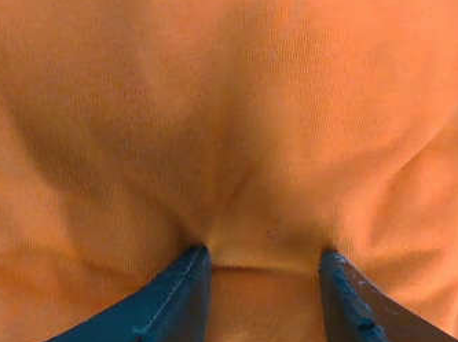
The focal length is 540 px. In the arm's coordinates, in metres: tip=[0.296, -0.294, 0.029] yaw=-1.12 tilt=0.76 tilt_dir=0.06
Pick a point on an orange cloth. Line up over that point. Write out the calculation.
Orange cloth: pixel (268, 63)
Where the gripper would land: (262, 268)
Offset right in the image ≈ -0.002 m
Offset up in the image ≈ 0.055 m
Image right, in the arm's axes = (cos(yaw), sin(yaw)) = (cos(-1.12), sin(-1.12)) = (0.436, -0.900)
Image up, in the arm's axes = (-sin(yaw), cos(yaw)) = (0.900, 0.436)
Move = offset right · image right + offset up · image up = -0.002 · (0.436, -0.900) + 0.055 · (0.900, 0.436) = (0.049, 0.026) m
Target = tip + move = (0.296, -0.294) + (0.049, 0.026) = (0.345, -0.268) m
Distance to move = √(0.049² + 0.026²) = 0.055 m
Lined up before the move (within 0.02 m)? 0.055 ≥ 0.02, so no
